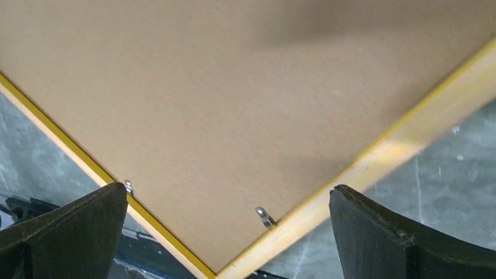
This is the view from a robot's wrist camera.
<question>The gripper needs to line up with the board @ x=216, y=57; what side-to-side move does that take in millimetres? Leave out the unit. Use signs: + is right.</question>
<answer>-9</answer>
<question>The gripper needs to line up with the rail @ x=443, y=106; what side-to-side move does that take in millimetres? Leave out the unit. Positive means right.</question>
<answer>+95</answer>
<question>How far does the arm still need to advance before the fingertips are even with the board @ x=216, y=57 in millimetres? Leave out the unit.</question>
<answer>93</answer>
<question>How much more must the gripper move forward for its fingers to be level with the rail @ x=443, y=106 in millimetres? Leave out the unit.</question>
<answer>32</answer>
